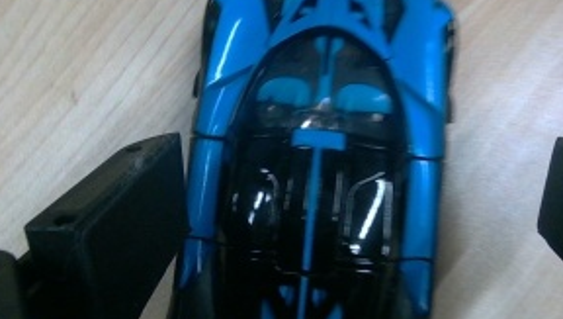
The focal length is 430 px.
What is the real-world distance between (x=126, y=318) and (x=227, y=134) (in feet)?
0.159

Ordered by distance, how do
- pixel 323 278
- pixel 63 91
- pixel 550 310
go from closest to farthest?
pixel 323 278
pixel 550 310
pixel 63 91

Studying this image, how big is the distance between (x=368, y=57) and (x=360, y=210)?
0.039 metres

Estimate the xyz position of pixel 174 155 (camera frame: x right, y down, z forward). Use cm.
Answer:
(-2.2, -0.1, 9.2)

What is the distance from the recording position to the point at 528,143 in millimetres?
124

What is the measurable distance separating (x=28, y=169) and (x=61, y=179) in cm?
1.1

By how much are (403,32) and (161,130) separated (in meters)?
0.078

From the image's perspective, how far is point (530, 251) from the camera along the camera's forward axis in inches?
4.75

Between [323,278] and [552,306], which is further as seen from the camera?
[552,306]

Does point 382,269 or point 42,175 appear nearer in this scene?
point 382,269

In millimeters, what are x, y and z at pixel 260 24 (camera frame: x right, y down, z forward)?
(-5, -36, 112)

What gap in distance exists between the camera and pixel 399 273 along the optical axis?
9.8 centimetres

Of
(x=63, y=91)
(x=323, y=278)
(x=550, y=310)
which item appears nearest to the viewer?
(x=323, y=278)

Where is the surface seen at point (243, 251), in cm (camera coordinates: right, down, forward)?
(-0.8, 2.1, 10.0)

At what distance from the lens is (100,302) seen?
6.9 centimetres

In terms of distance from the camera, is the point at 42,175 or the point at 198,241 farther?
the point at 42,175

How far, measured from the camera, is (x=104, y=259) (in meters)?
0.070

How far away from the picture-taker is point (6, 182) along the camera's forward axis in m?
0.138

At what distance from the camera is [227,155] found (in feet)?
0.354

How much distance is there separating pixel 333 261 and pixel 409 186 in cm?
2.6

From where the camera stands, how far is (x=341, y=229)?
9.6cm

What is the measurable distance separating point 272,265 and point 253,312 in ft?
0.037

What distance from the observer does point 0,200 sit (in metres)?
0.137
